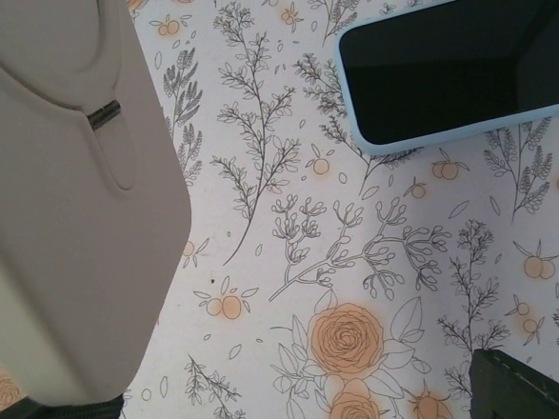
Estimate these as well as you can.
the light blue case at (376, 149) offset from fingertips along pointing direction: 14.6 cm
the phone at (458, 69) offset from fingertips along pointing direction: 16.3 cm
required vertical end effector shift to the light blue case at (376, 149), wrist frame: 1.8 cm up
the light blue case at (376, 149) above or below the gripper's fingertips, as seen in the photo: above
